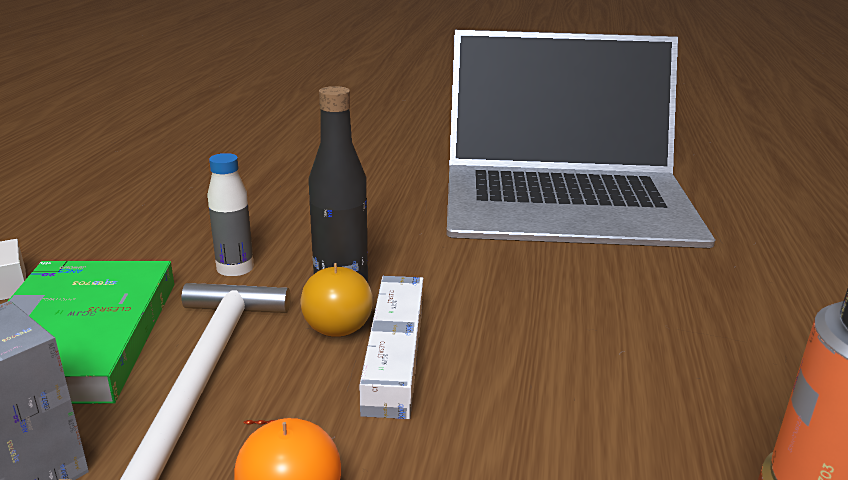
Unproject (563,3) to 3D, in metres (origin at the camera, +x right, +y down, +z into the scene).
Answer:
(0.466, -0.790, 2.502)

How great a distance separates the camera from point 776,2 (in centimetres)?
260.7

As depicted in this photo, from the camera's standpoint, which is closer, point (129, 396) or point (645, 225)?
point (129, 396)

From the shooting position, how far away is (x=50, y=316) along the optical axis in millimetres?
731

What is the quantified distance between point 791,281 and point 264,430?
2.144ft

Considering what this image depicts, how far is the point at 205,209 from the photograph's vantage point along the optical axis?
102.6cm

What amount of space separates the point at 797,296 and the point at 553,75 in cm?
49.3

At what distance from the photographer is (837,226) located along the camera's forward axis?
3.345 feet

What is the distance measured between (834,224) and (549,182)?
39.0 centimetres

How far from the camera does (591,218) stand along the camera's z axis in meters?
1.00

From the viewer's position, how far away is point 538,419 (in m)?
0.66

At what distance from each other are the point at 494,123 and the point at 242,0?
61.71 inches

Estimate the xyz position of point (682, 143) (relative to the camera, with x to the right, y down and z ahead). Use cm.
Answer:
(45.0, -16.8, 130.2)

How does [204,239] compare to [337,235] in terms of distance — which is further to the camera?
[204,239]

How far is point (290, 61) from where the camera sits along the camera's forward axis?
1.75 metres

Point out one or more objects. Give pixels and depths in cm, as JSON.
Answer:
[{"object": "book", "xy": [96, 318], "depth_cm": 72.9}]

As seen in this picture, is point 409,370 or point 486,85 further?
point 486,85

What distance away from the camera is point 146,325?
751mm
